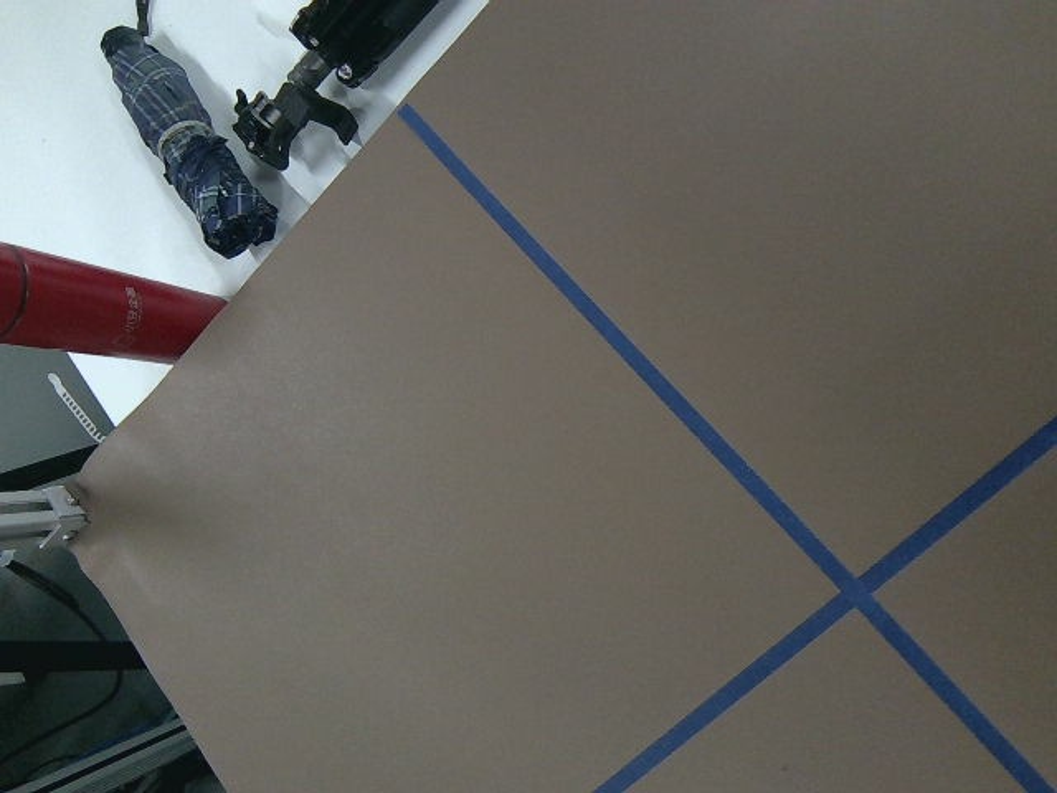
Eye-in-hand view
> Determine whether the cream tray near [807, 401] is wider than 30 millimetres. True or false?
I don't see the cream tray anywhere in the frame.
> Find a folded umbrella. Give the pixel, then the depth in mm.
[190, 142], 620 millimetres
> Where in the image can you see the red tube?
[91, 306]
